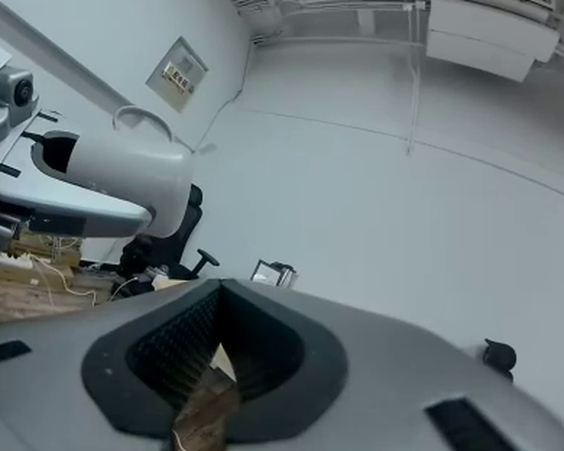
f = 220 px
Is point <376, 278> set back farther from the camera than point <262, 32>? True or false?
false
What's the distance to point <229, 269> from the camera position in m? Digits only.
1.72
How far does the camera sit from point <201, 237> in m? Digits only.
1.85
Say the depth of point <114, 101>. Answer in m. Digits only.
1.10
Along the viewing direction, how far away is point <347, 299> in m? Digits only.
1.44
